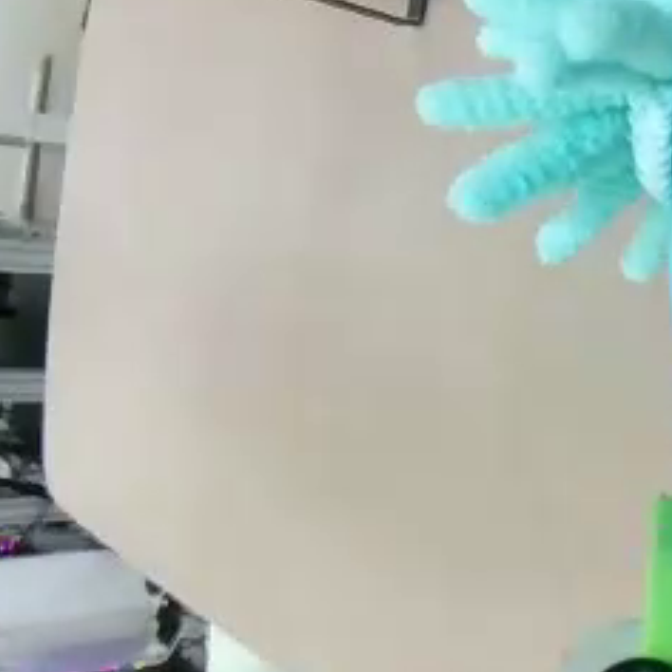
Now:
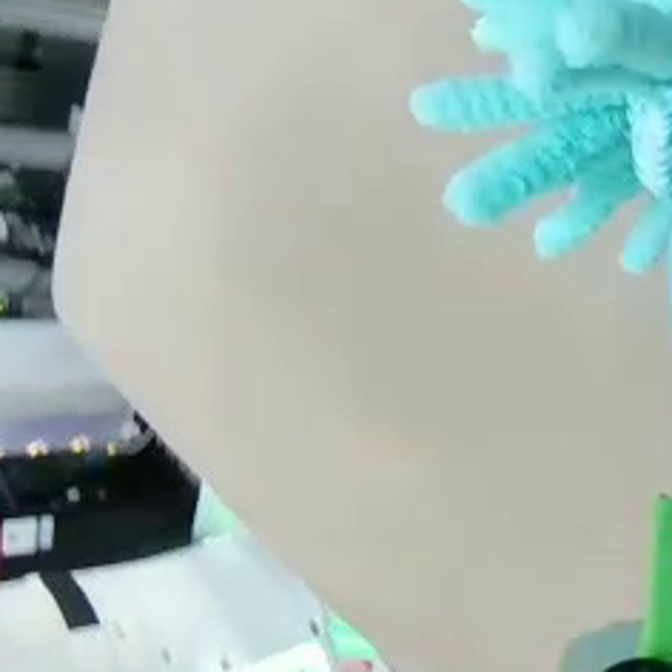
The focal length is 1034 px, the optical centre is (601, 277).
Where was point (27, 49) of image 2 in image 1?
[1, 294]
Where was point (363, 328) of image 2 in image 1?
[304, 435]
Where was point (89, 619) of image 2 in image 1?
out of view
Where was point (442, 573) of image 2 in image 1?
[402, 633]
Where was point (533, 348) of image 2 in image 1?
[439, 412]
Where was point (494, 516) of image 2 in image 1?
[433, 568]
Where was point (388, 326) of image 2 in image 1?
[323, 426]
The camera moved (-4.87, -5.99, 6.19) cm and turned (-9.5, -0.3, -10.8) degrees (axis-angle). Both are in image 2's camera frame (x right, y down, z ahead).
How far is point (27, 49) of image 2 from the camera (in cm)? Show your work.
Same point in image 1: (1, 294)
Lens distortion: too large to triangulate
Depth ≈ 215.6 cm
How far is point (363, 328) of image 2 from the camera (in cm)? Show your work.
Same point in image 1: (304, 435)
Lens distortion: too large to triangulate
Depth ≈ 48.3 cm
